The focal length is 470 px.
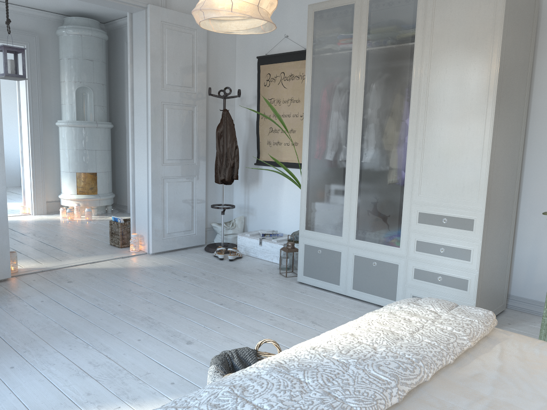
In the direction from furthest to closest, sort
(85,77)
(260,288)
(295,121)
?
(85,77) → (295,121) → (260,288)

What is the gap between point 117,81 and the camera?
7165 millimetres

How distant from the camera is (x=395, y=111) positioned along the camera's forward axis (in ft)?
18.8

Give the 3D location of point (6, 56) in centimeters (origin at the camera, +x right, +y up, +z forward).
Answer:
(-270, 159, 479)

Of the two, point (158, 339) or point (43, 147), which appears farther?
point (43, 147)

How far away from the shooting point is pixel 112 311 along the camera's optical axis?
3145 millimetres

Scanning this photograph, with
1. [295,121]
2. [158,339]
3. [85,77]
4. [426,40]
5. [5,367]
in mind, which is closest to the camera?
[5,367]

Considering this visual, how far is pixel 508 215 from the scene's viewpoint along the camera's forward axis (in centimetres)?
318

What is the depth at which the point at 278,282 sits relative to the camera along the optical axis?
3.90 meters

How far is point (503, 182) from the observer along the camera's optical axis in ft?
9.91

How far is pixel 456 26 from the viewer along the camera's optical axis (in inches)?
112

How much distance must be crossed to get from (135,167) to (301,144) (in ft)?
5.48

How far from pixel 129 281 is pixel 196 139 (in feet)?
5.65

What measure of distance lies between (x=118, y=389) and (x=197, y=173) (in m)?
3.03

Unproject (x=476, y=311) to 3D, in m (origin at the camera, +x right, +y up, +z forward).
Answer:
(0.70, -0.34, 1.62)

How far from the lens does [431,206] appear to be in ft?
10.0

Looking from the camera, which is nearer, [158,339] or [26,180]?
[158,339]

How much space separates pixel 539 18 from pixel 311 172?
344cm

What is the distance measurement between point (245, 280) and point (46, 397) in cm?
202

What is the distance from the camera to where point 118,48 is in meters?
7.06

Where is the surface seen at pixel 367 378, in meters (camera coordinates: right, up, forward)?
(0.22, -0.38, 1.11)

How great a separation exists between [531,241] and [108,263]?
349cm

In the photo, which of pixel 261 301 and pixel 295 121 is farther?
pixel 295 121
